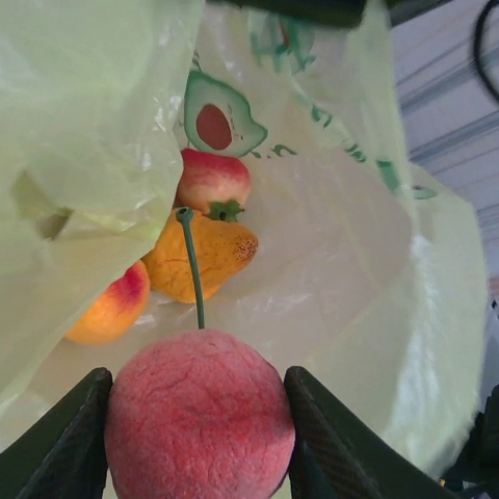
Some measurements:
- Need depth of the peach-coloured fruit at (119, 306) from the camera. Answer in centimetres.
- 22.7 centimetres
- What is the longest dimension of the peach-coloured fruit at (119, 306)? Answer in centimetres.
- 5.4 centimetres
